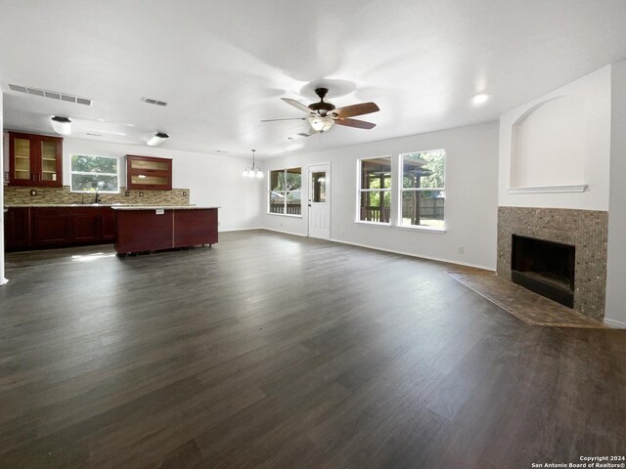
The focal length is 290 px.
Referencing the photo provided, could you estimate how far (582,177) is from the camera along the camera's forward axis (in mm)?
3271

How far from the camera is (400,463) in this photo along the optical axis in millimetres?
1266

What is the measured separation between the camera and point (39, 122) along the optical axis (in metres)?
5.48

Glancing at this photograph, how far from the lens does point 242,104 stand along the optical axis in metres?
4.24

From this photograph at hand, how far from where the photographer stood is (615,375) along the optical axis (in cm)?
194

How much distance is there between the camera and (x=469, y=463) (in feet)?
4.17

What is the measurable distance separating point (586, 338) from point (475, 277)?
1901mm

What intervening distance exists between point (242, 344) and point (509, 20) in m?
3.26

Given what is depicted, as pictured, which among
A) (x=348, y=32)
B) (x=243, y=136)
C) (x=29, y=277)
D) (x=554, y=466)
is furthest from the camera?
(x=243, y=136)

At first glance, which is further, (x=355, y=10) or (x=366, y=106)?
(x=366, y=106)

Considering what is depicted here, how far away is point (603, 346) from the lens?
93.0 inches

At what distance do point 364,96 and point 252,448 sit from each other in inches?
153

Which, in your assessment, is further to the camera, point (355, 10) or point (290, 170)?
point (290, 170)

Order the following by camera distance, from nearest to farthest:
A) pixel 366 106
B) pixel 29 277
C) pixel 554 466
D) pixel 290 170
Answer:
pixel 554 466 < pixel 366 106 < pixel 29 277 < pixel 290 170

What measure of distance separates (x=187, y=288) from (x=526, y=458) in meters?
3.53

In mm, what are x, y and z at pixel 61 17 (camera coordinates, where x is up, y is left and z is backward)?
(1711, 1980, -2293)

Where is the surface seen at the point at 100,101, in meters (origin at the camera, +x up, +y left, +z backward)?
(1.94, 3.09, -4.23)

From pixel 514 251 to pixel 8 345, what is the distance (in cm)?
566

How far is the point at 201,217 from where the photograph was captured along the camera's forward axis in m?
6.63

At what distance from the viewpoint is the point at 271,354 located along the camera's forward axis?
2166 mm

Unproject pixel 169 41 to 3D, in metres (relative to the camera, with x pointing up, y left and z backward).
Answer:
(1.74, 1.29, -2.62)

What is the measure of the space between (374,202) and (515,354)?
501cm
